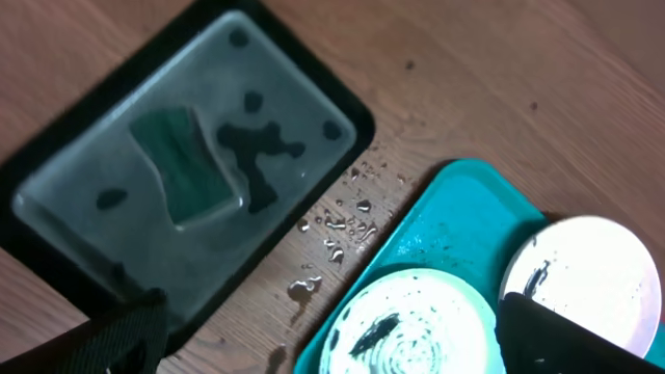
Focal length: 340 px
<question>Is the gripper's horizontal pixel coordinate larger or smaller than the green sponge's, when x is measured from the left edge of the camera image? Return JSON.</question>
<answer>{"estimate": "larger"}</answer>
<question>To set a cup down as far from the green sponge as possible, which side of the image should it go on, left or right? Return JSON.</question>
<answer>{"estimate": "right"}</answer>
